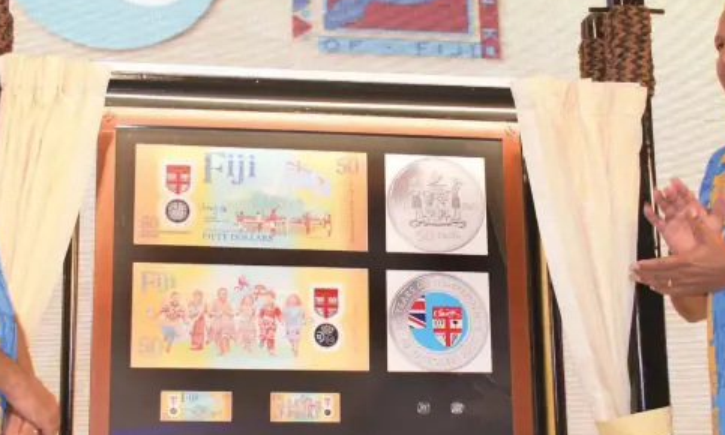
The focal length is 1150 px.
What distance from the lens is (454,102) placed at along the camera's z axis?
320 centimetres

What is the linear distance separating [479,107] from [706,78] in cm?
115

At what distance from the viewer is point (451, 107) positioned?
320 cm

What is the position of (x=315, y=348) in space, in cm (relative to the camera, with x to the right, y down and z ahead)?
(-13, 37, 327)

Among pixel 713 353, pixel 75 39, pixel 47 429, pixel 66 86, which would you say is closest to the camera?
pixel 47 429

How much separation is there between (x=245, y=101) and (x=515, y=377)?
1.11 m

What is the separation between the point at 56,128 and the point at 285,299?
79 cm

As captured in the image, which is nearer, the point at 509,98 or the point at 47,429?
the point at 47,429

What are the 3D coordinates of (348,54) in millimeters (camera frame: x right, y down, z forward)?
(-45, -537, 3781)

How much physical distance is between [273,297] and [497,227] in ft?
2.29

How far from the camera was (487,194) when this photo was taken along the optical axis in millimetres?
3416

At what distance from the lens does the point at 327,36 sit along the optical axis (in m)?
3.78

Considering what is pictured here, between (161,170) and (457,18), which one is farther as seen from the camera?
(457,18)

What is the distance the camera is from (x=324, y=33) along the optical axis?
3783 millimetres

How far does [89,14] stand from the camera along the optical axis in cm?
365

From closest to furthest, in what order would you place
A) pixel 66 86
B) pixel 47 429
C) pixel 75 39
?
pixel 47 429
pixel 66 86
pixel 75 39

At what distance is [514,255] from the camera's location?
3.40 m

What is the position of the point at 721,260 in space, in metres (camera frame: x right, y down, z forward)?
(0.67, 0.08, 2.16)

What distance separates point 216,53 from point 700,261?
1.99 metres

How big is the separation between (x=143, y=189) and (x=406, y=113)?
2.53 feet

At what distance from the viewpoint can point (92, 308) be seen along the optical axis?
131 inches

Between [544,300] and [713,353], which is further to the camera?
[544,300]

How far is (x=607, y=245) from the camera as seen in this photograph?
3.21 m
